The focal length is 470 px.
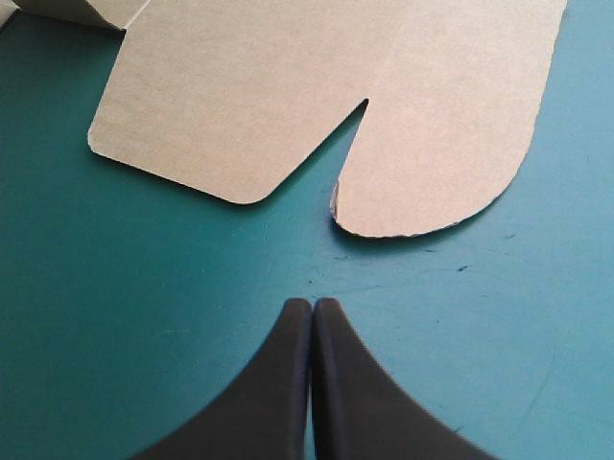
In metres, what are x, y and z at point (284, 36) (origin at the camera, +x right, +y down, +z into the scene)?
(-0.015, -0.116, 0.322)

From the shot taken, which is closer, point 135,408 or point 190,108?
point 135,408

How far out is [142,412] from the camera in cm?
22.0

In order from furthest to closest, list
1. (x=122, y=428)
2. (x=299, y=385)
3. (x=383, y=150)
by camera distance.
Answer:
1. (x=383, y=150)
2. (x=122, y=428)
3. (x=299, y=385)

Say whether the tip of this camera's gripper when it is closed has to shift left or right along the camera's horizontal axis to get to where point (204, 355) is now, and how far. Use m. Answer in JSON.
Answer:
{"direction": "left", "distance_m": 0.050}

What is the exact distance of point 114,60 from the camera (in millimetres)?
321

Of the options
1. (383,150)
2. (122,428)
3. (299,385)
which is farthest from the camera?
(383,150)

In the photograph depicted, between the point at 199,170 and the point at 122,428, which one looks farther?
the point at 199,170

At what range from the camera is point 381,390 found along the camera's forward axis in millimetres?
78

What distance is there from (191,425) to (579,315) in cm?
22.3

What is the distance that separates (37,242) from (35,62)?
136 millimetres

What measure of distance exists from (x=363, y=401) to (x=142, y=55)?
30.3 cm

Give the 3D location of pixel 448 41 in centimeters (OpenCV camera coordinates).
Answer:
(9.4, -11.0, 31.5)

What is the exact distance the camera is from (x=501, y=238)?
252 mm

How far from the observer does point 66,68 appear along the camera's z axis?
1.045 ft

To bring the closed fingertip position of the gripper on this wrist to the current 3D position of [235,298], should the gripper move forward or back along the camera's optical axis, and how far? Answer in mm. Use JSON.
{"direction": "forward", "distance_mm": 121}

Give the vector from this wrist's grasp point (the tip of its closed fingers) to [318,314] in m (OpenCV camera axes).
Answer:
(0.001, -0.008, -0.015)

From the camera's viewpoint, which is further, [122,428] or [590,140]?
[590,140]

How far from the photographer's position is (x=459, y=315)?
0.767 ft

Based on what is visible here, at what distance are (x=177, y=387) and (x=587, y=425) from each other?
185 mm

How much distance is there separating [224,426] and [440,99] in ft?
0.864

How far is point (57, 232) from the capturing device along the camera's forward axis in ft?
0.867

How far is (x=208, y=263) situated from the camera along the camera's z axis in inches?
9.95

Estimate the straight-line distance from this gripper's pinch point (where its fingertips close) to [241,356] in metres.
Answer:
0.119

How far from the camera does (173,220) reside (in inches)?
10.42

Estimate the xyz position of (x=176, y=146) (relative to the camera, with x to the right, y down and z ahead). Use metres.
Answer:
(-0.078, -0.037, 0.286)

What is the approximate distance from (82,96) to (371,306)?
0.738ft
